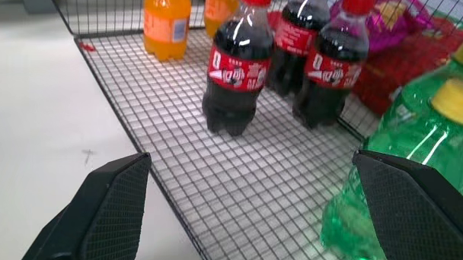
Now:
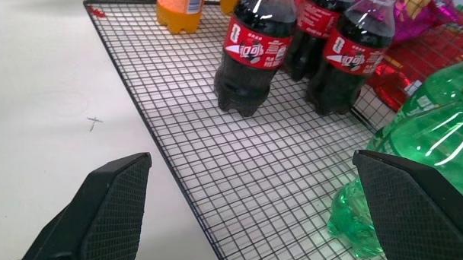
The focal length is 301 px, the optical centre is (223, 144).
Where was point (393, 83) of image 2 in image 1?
[377, 91]
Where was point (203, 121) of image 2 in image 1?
[194, 144]
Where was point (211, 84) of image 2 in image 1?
[200, 107]
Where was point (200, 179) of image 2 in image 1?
[193, 201]
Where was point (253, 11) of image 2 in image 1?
[232, 38]
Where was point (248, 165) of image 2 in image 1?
[239, 183]
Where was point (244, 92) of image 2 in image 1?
[231, 114]
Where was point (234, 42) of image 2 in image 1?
[216, 68]
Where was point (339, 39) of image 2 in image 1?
[317, 56]
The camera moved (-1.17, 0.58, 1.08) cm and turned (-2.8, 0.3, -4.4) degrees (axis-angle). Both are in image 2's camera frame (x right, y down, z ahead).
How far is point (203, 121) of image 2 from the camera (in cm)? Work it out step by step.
In image 1: (194, 144)
Lens distortion: small
Corrected for the turn = (194, 144) rotated by (2.8, -0.3, 4.4) degrees = (193, 127)
Disparity in x = 193 - 203 = -10 px
Pixels from centre = 193 - 223 = -30 px
Depth = (focal length * move right - pixels from centre * move ahead) / disparity = (301 * (-1.17) - (-30) * 1.08) / (-10) = (-352.17 - (-32.4)) / (-10) = -319.77 / (-10) = 32.0 cm
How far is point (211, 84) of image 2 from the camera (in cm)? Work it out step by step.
In image 1: (200, 107)
Lens distortion: small
Corrected for the turn = (200, 107) rotated by (2.8, -0.3, 4.4) degrees = (202, 90)
Disparity in x = 202 - 211 = -9 px, too small to triangulate
Depth ≈ 35.9 cm
